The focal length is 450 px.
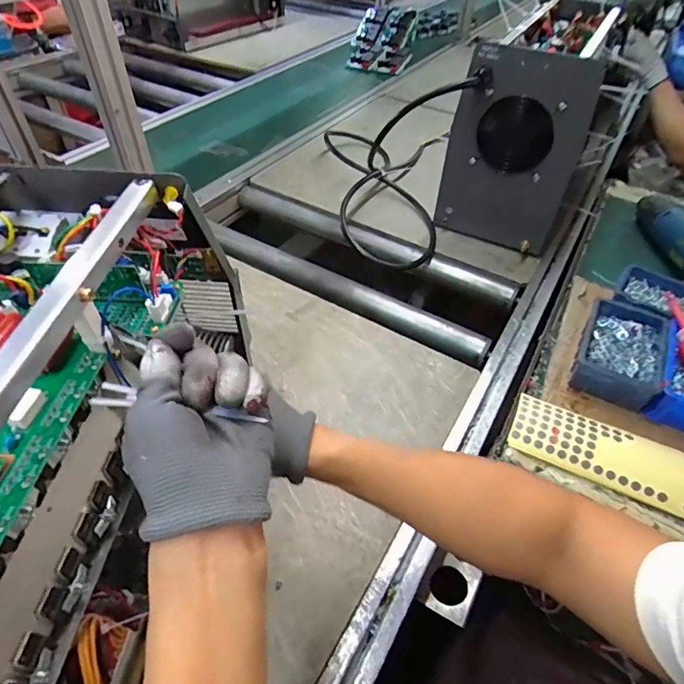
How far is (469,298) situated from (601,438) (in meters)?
0.359

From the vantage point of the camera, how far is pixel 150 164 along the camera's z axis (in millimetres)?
736

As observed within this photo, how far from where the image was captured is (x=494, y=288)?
777 mm

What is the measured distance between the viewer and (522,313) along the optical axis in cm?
72.3

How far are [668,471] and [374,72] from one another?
1.425m

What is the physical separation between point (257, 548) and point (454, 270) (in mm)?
656

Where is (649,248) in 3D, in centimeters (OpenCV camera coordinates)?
(56.5, -17.1, 83.3)

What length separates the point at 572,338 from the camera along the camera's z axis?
0.642 metres

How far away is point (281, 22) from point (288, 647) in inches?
81.61

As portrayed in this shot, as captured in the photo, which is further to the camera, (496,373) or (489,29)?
(489,29)

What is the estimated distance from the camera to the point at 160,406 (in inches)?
9.46

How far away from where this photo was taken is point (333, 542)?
46.1cm

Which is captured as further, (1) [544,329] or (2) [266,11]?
(2) [266,11]

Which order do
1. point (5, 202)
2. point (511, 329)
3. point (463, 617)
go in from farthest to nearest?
point (511, 329) > point (463, 617) > point (5, 202)

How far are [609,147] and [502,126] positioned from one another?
555 mm

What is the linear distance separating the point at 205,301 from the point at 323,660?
354mm

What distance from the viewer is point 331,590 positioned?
16.91 inches

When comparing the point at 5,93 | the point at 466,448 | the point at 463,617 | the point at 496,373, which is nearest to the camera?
the point at 463,617

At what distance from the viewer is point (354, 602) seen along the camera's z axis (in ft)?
1.390

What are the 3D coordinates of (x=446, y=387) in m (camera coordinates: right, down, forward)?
(0.139, 0.060, 0.601)

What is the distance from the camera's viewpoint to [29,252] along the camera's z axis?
0.356 metres

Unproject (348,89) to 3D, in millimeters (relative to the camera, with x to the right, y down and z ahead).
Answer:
(20, -769, 1382)

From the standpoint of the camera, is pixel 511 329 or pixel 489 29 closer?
pixel 511 329
